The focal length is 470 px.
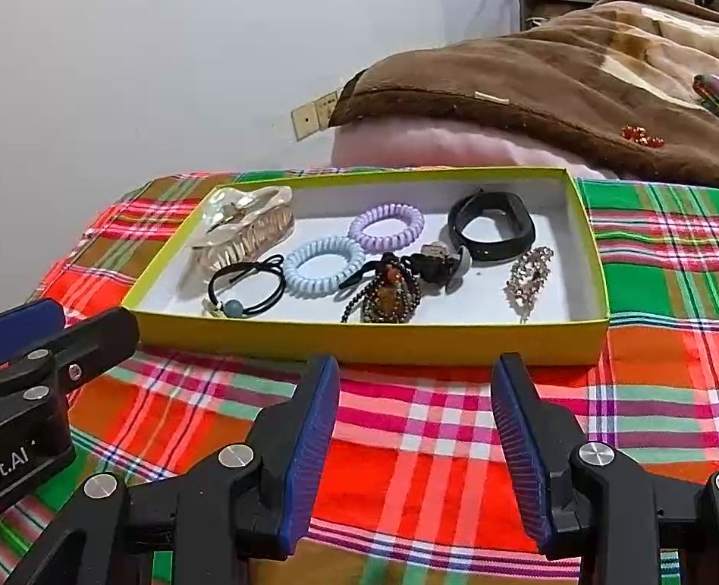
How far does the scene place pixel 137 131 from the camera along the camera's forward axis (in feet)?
2.96

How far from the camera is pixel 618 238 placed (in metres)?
0.28

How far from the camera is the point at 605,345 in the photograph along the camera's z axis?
21.7 cm

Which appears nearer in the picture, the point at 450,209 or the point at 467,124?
the point at 450,209

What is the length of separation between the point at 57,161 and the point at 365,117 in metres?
0.68

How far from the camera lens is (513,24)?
1.91 metres

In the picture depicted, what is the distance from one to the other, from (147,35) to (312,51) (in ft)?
1.64

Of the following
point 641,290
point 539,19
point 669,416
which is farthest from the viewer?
point 539,19

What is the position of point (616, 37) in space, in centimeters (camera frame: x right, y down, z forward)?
(44.2, -44.1, 63.6)

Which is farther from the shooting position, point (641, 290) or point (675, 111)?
point (675, 111)

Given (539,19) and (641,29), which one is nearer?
(641,29)

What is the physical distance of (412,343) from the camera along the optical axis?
0.732 ft

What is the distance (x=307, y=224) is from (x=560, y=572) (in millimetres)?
291

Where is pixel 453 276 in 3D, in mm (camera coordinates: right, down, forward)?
(54, -9, 266)

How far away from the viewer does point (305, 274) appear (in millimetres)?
311

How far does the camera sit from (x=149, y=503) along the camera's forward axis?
0.07 metres

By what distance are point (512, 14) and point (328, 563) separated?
7.716ft

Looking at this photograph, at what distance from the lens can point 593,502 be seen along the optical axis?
0.223 ft

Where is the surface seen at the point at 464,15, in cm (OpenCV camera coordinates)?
(40.4, -111.4, 161.4)

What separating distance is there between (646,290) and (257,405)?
9.01 inches

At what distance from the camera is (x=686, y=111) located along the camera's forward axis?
0.48m

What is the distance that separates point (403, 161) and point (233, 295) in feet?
0.96

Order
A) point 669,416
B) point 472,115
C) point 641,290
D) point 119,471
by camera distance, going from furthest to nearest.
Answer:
point 472,115 > point 641,290 > point 119,471 > point 669,416
